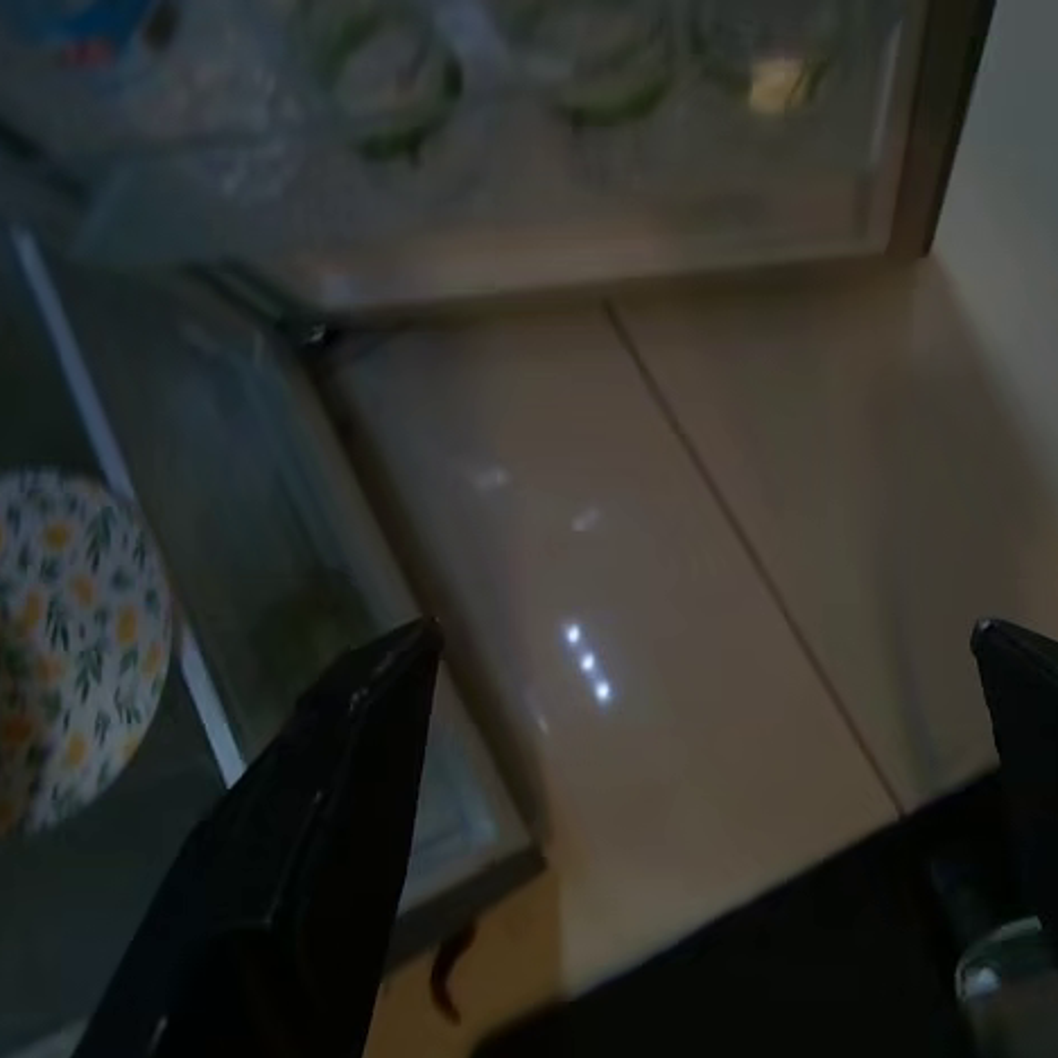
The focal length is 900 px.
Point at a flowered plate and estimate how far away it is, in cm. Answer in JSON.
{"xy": [48, 570], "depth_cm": 47.7}
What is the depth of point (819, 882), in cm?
67.6
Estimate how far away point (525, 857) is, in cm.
66.3
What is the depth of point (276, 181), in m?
0.417
